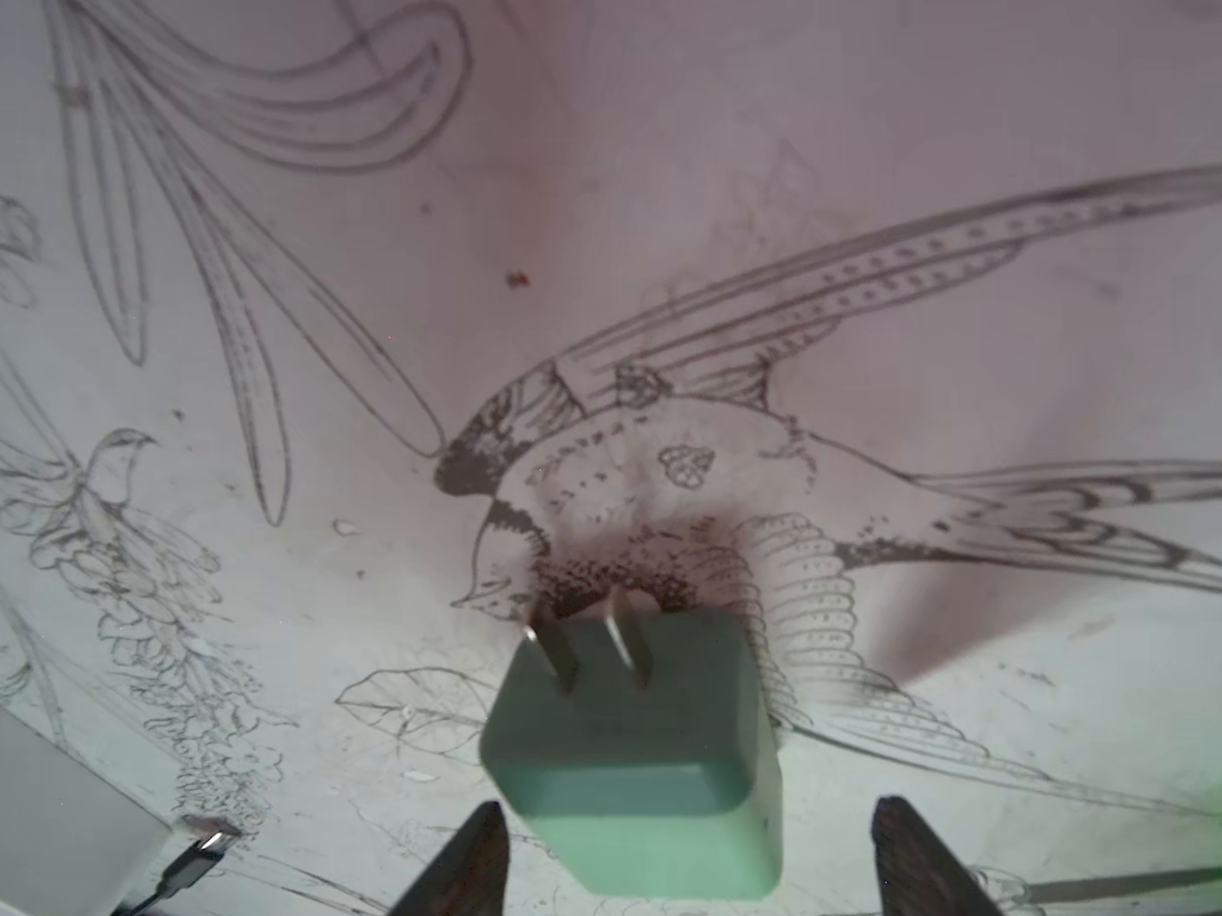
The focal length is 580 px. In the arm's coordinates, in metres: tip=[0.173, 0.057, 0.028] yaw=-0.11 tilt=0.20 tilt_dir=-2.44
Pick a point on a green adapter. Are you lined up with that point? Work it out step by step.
Green adapter: pixel (638, 768)
Going straight down, the gripper lands at: (693, 836)
Error right in the picture ≈ -0.008 m
Error up in the picture ≈ 0.020 m
Picture right, in the arm's axes = (cos(yaw), sin(yaw)) = (cos(-0.11), sin(-0.11)) = (0.994, -0.110)
Picture up, in the arm's axes = (-sin(yaw), cos(yaw)) = (0.110, 0.994)
Move = error right · picture right + error up · picture up = -0.008 · (0.994, -0.110) + 0.020 · (0.110, 0.994) = (-0.006, 0.021) m
Target = tip + move = (0.173, 0.057) + (-0.006, 0.021) = (0.167, 0.078) m
Length of the move = √((-0.006)² + 0.021²) = 0.022 m
Lined up (within 0.02 m)? 0.022 ≥ 0.02, so no
